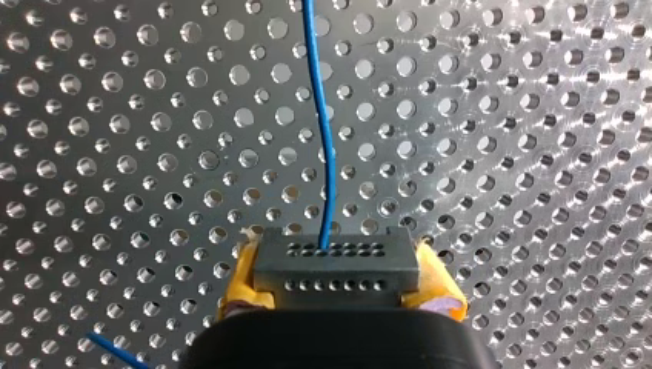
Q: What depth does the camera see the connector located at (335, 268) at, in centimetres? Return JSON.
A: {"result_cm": 11.6}
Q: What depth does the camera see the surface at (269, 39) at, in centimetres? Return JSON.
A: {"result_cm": 21.7}
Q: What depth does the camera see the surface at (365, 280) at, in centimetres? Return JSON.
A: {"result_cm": 11.5}
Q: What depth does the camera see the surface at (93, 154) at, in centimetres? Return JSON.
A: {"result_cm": 23.0}
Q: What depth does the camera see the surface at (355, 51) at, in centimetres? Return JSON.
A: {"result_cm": 22.0}
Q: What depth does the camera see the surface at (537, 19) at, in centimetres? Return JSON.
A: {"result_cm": 21.8}
